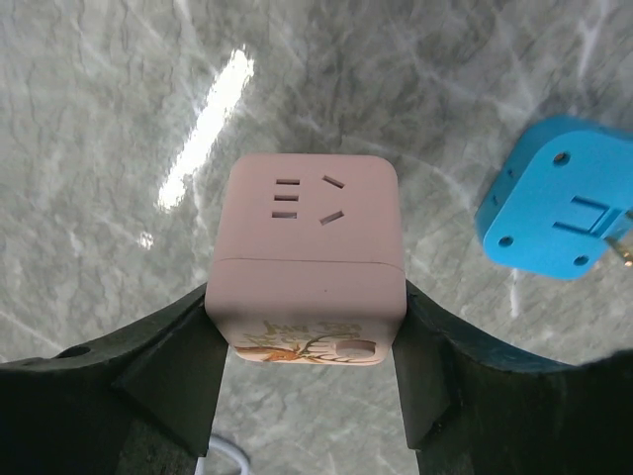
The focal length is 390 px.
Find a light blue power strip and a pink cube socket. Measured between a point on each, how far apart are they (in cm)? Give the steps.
Light blue power strip: pixel (559, 198), depth ≈ 15.1 cm
Pink cube socket: pixel (307, 287), depth ≈ 11.0 cm
Gap across the image ≈ 10.1 cm
Depth gap = 15.1 - 11.0 = 4.1 cm
Total distance = sqrt(gap across the image^2 + depth gap^2) = sqrt(10.1^2 + 4.1^2) = 10.9 cm
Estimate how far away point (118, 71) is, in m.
0.150
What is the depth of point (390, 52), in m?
0.140
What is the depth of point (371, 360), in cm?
13.2
